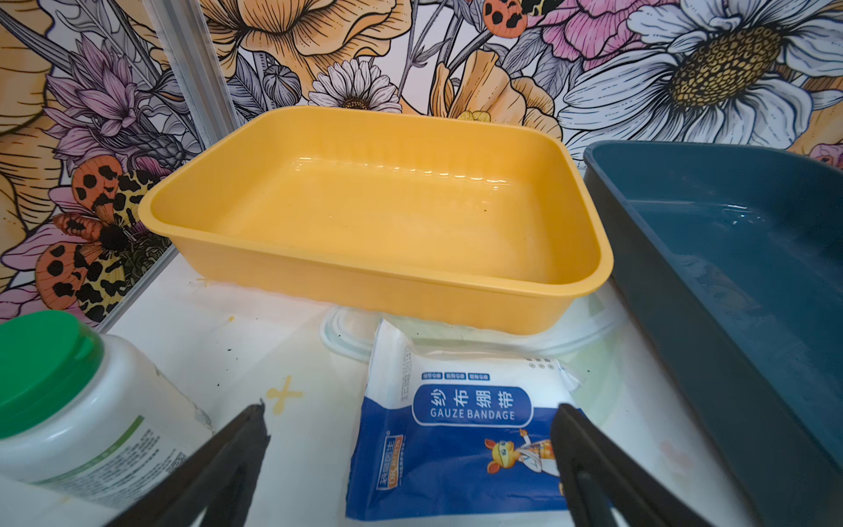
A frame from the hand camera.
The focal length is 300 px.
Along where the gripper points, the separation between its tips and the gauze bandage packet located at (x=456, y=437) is 1.3 inches.
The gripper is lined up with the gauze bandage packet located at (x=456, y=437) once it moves 0.9 inches to the right and 2.3 inches down.
